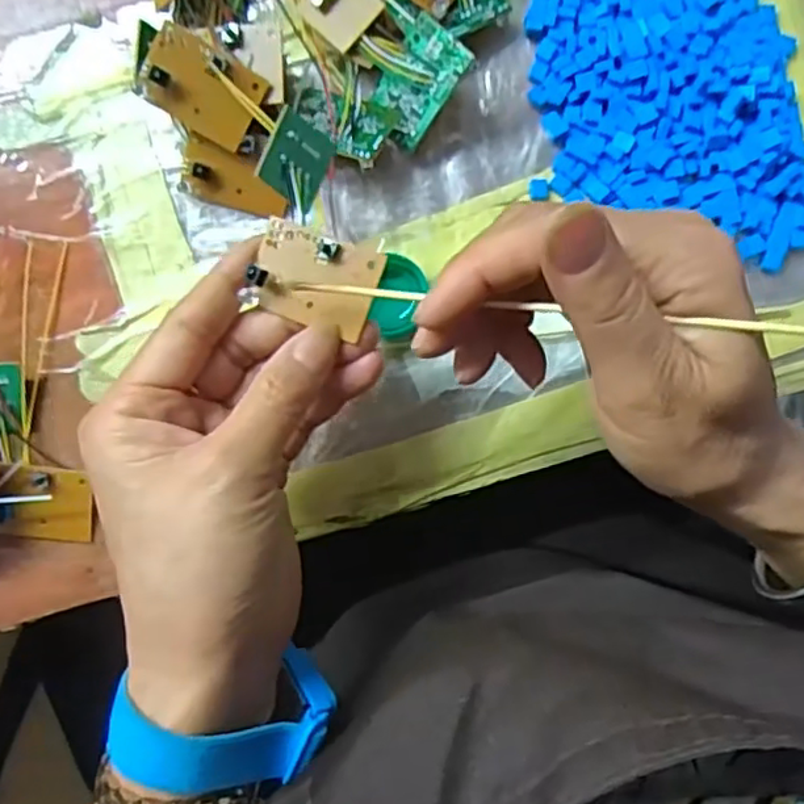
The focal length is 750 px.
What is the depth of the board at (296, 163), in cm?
26.3
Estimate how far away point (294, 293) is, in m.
0.24
